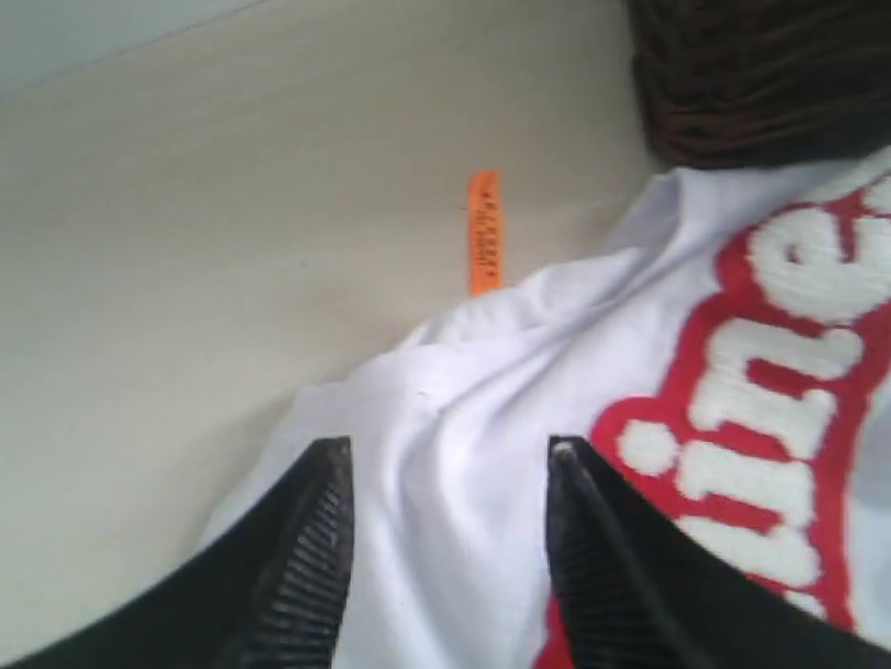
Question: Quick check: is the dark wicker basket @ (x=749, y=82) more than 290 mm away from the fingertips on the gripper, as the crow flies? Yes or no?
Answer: No.

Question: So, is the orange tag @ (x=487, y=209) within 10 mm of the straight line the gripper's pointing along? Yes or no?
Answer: No.

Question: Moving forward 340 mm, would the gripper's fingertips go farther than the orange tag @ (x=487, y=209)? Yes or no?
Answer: Yes.

